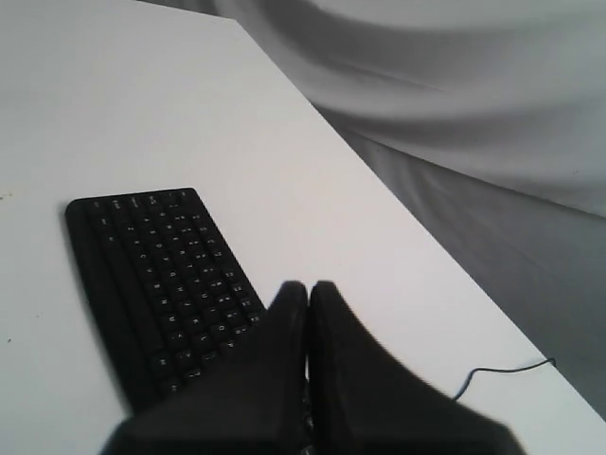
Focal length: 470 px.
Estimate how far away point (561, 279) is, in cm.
108.6
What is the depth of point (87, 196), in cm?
51.3
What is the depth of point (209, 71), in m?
0.851
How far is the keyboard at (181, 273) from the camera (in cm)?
46.4
